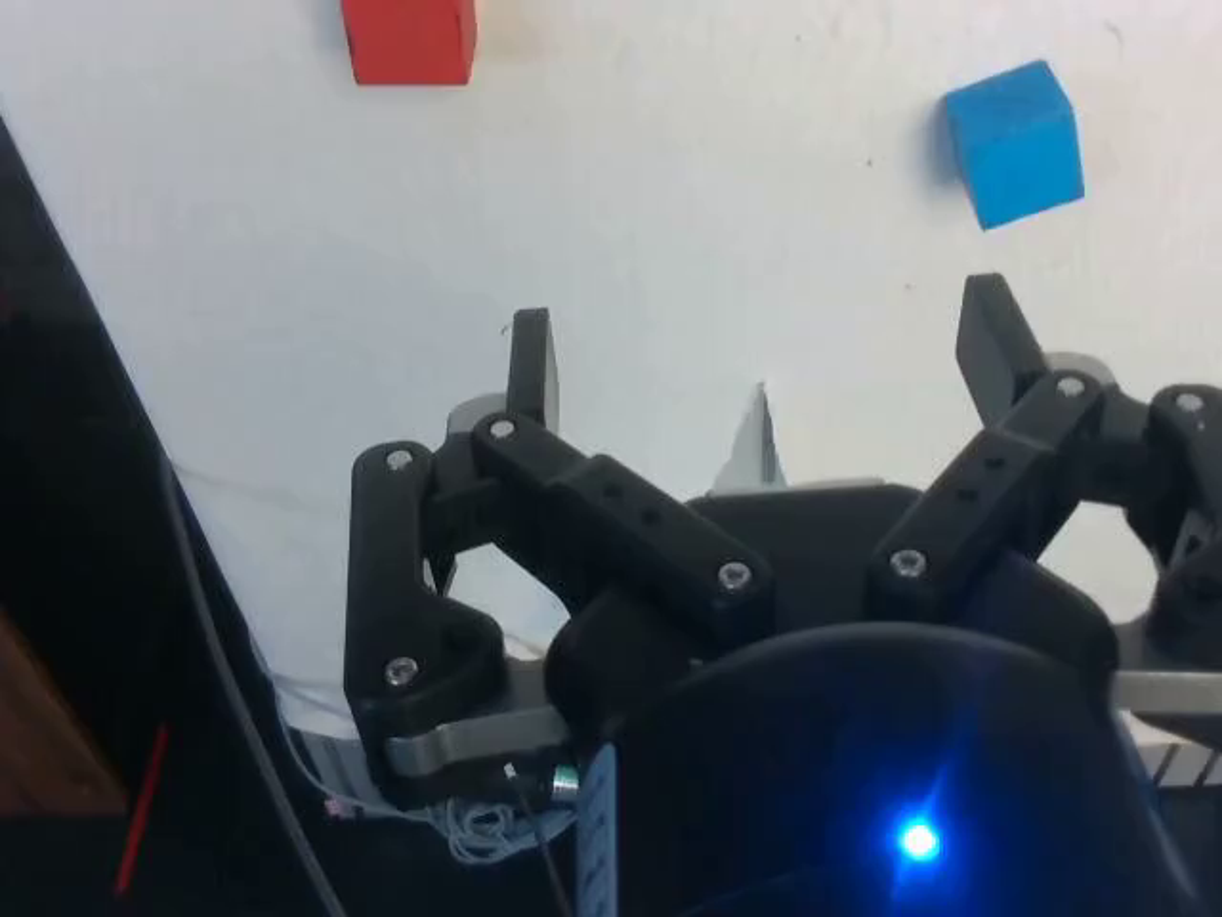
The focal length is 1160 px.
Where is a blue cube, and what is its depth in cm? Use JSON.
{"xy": [1016, 140], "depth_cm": 52.9}
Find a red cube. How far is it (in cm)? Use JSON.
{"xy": [409, 39], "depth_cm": 49.3}
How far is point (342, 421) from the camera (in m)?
0.719
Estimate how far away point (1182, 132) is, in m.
0.581
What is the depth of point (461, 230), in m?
0.619
